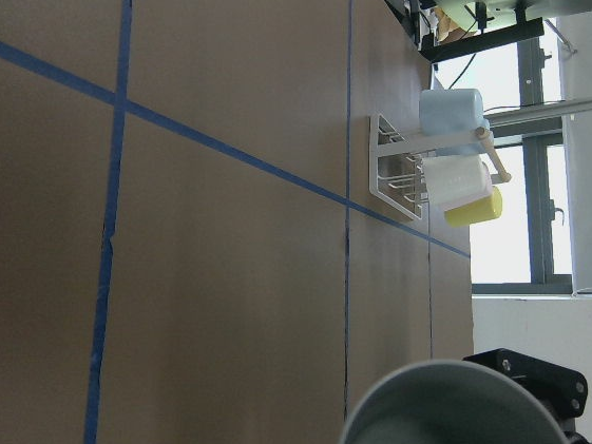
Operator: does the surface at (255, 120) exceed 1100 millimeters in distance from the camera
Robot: No.
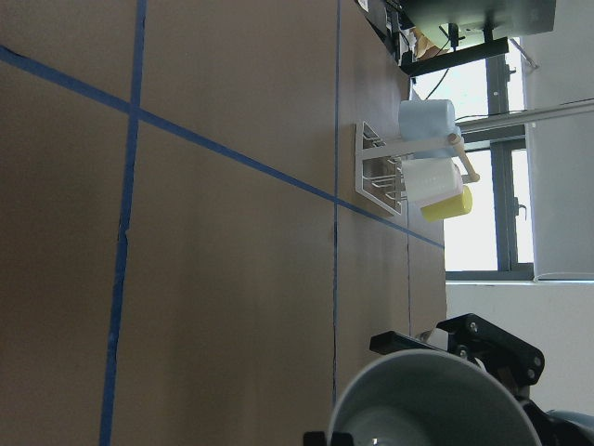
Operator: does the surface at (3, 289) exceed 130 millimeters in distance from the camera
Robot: Yes.
